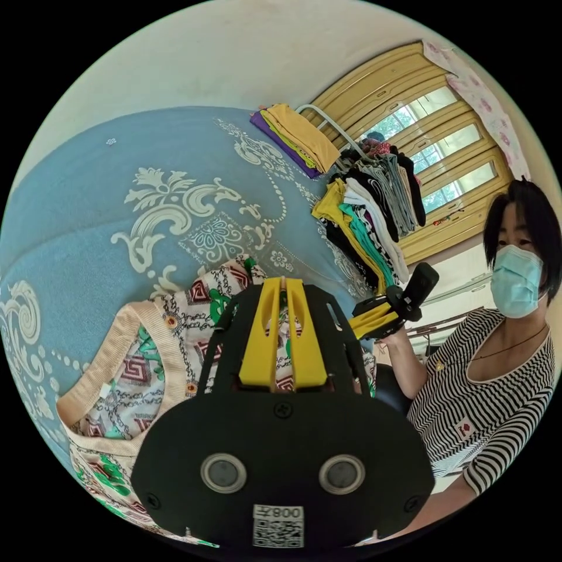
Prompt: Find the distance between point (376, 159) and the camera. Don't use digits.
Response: twenty-four inches

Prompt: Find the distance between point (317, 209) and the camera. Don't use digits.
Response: seventeen inches

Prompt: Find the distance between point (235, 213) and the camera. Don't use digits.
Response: twelve inches

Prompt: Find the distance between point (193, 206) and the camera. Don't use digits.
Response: nine inches

